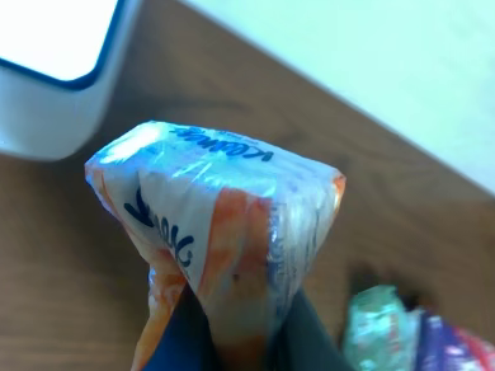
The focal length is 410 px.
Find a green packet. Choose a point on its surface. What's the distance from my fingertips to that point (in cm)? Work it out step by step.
Where the fingertips would meet: at (231, 307), depth ≈ 9.5 cm
Green packet: at (381, 339), depth ≈ 36.7 cm
Ahead = object depth - fingertip depth = 36.7 - 9.5 = 27.2 cm
Right of the fingertips ≈ 13.4 cm
Down from the fingertips ≈ 13.0 cm
Total distance = √(ahead² + right² + down²) = √(27.2² + 13.4² + 13.0²) = 33.0 cm
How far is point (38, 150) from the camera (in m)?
0.235
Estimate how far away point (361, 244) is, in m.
0.436
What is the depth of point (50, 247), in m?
0.244
